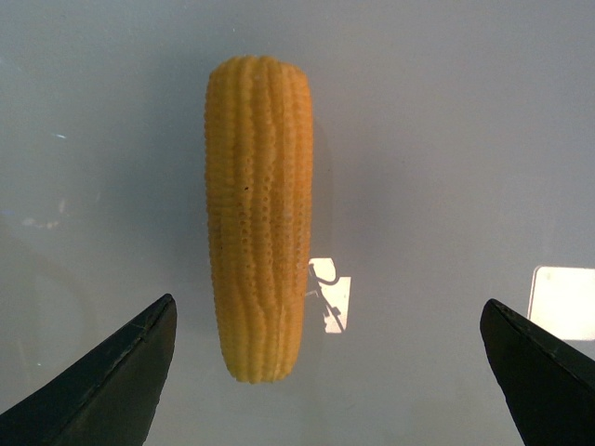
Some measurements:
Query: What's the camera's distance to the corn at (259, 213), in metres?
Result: Looks like 0.156 metres.
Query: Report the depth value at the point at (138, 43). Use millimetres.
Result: The point at (138, 43) sits about 199 millimetres away.
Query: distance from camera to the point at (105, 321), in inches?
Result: About 8.3 inches from the camera.
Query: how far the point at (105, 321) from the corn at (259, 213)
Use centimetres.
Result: ~12.5 centimetres
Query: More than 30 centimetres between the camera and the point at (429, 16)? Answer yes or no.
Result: No
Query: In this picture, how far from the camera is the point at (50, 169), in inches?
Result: Estimated at 8.0 inches.
